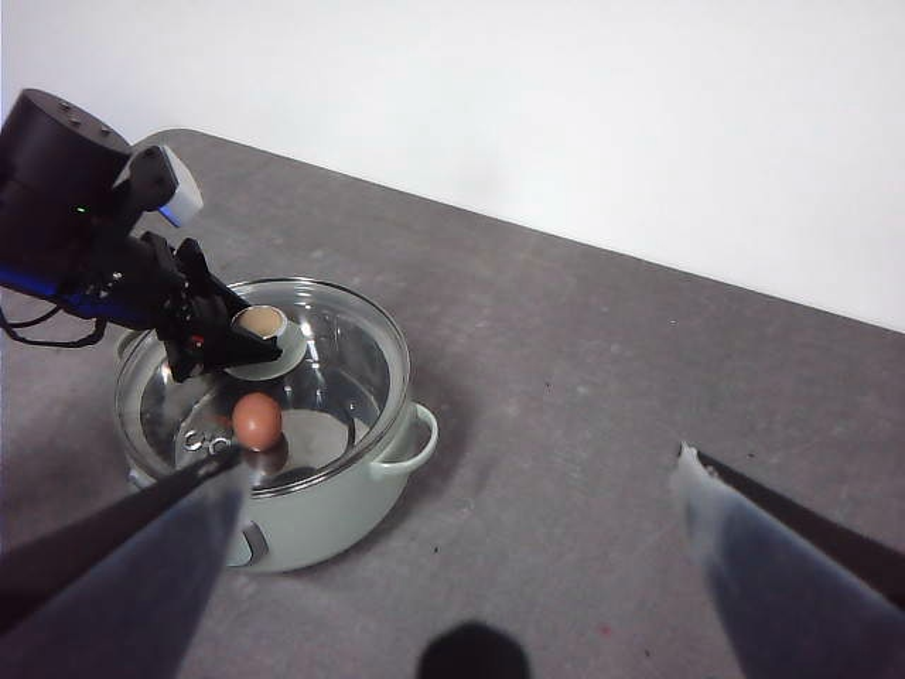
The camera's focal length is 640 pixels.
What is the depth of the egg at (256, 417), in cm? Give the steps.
Real size: about 4.9 cm
Edges: (256, 392), (256, 450)
Size in the image = 450 - 392 = 58 px
Distance from the camera = focal length * real size / size in the image = 640 * 4.9 / 58 = 54.1 cm
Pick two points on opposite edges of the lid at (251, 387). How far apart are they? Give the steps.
Real size: about 23.4 cm
Edges: (116, 387), (406, 387)
Size in the image = 406 - 116 = 290 px
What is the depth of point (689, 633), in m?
0.538
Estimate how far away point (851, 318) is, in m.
0.835
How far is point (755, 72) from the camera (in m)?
0.687
